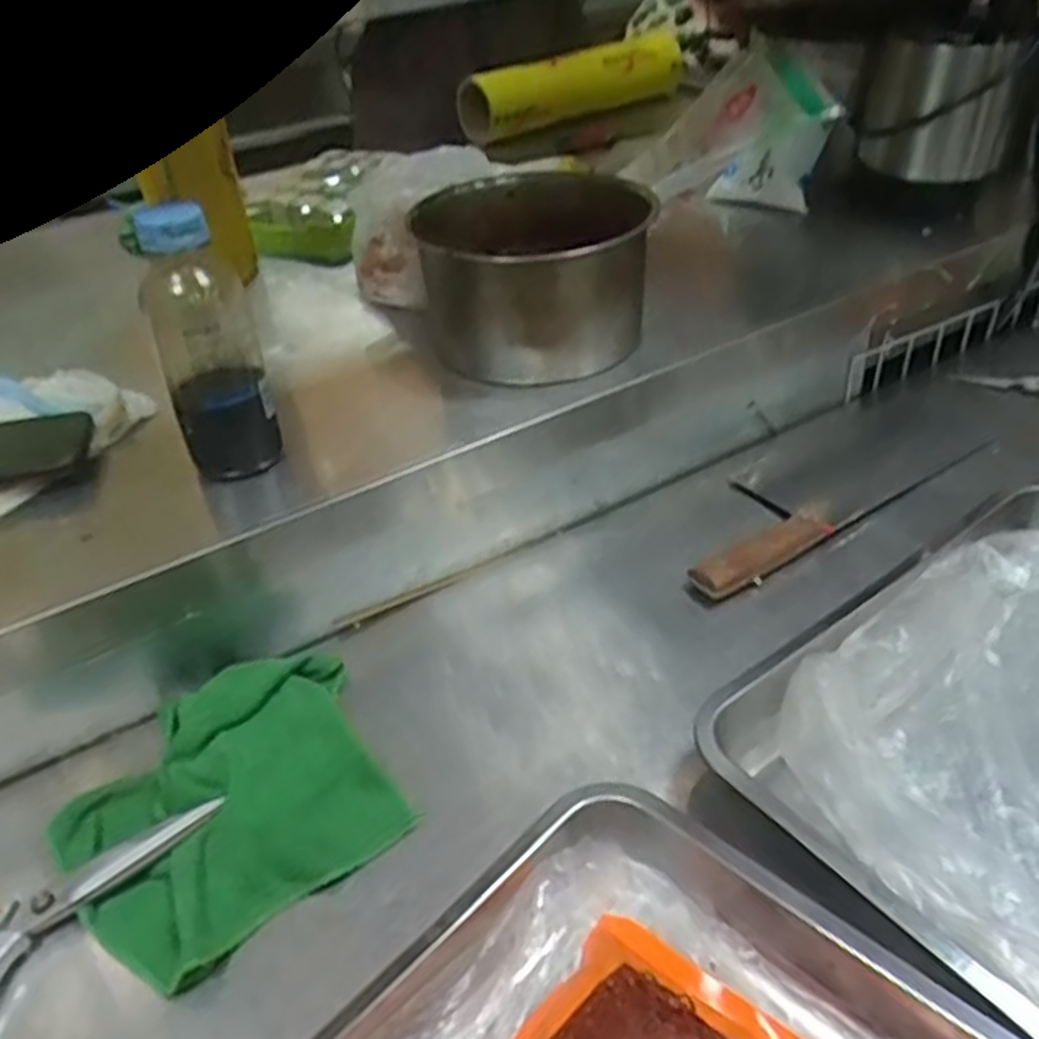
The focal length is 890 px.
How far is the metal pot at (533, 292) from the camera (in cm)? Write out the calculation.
Opposite edges: (408, 217), (656, 217)
True size ≈ 20.3 cm
Size in the image = 656 − 408 = 248 px
Distance from the camera = focal length × true size / size in the image = 890 × 20.3 / 248 = 72.9 cm
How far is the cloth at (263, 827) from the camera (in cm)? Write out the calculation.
Opposite edges: (80, 918), (352, 727)
True size ≈ 20.1 cm
Size in the image = √((352 − 80)² + (918 − 727)²) = 332 px
Distance from the camera = focal length × true size / size in the image = 890 × 20.1 / 332 = 53.9 cm
